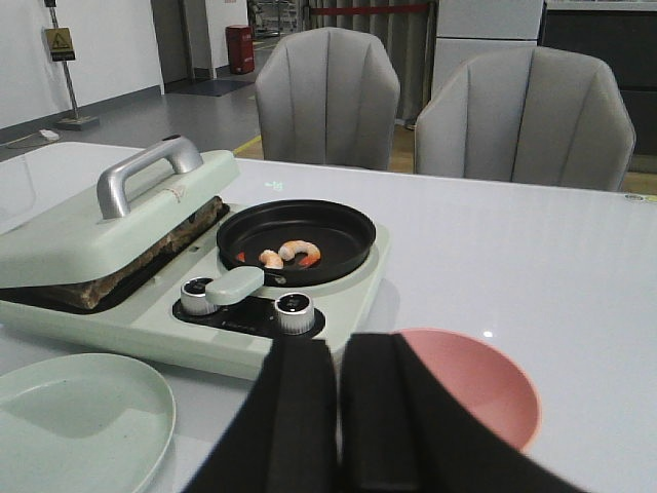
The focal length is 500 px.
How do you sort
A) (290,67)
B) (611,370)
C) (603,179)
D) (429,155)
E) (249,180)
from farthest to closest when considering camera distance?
(290,67), (429,155), (603,179), (249,180), (611,370)

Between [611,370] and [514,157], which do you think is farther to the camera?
[514,157]

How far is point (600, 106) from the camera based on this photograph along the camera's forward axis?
1102mm

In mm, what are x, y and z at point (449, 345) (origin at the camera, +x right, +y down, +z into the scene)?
(97, 88, 401)

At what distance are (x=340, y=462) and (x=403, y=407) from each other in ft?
0.049

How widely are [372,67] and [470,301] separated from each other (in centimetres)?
127.4

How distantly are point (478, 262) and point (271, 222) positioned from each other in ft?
0.836

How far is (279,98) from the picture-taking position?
1700 millimetres

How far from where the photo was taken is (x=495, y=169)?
1268 millimetres

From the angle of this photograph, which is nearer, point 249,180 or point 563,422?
point 563,422

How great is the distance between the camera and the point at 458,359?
15.71 inches

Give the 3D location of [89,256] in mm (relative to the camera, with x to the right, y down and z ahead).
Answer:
(-183, 17, 394)

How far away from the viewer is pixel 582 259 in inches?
24.40

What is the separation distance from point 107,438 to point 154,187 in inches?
9.00

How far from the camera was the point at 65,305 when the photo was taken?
1.437 feet

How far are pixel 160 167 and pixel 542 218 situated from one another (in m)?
0.519

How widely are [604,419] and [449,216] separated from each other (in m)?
0.381

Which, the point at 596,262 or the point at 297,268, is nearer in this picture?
the point at 297,268

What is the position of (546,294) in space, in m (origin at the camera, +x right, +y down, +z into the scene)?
(0.239, 0.065, 0.551)

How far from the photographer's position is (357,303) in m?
0.435

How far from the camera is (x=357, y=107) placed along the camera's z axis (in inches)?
67.85

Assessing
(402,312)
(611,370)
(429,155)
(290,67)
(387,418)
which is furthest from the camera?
(290,67)

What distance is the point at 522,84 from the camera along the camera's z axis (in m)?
1.223
